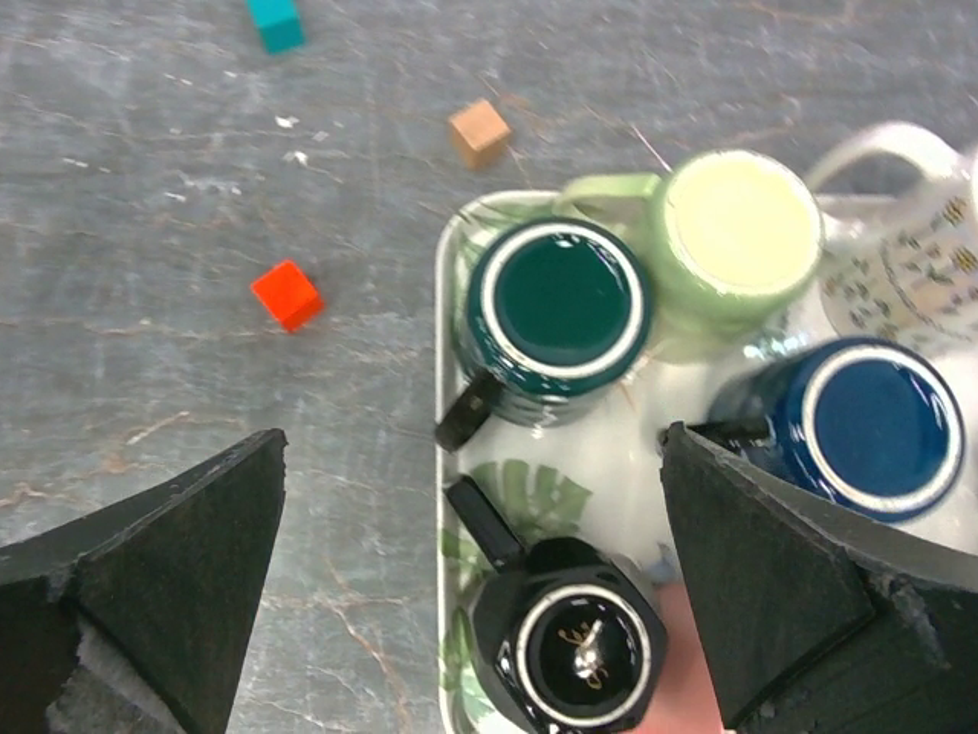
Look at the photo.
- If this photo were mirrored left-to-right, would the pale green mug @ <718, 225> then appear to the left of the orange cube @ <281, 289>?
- Yes.
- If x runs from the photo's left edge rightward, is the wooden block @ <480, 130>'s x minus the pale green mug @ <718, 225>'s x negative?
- Yes.
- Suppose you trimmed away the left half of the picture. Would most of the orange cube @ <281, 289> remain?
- No.
